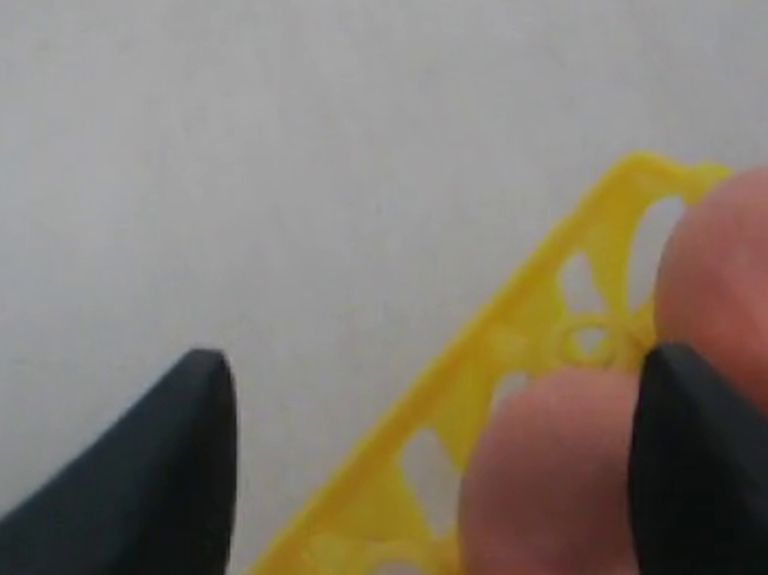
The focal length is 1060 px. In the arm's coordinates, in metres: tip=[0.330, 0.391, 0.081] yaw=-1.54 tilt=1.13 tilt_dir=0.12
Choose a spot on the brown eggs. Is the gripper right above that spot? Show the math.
Brown eggs: pixel (553, 530)
Going straight down, the gripper lands at: (458, 553)
Gap right in the picture ≈ 0.012 m
Gap up in the picture ≈ 0.001 m
Picture right, in the arm's axes = (cos(yaw), sin(yaw)) = (cos(-1.54), sin(-1.54)) = (0.031, -1.000)
Picture up, in the arm's axes = (-sin(yaw), cos(yaw)) = (1.000, 0.031)
Move = gap right × picture right + gap up × picture up = 0.012 × (0.031, -1.000) + 0.001 × (1.000, 0.031) = (0.001, -0.012) m
Target = tip + move = (0.330, 0.391) + (0.001, -0.012) = (0.331, 0.379) m
Distance to move = √(0.001² + (-0.012)²) = 0.012 m
Lined up (within 0.02 m)? 0.012 < 0.02, so yes
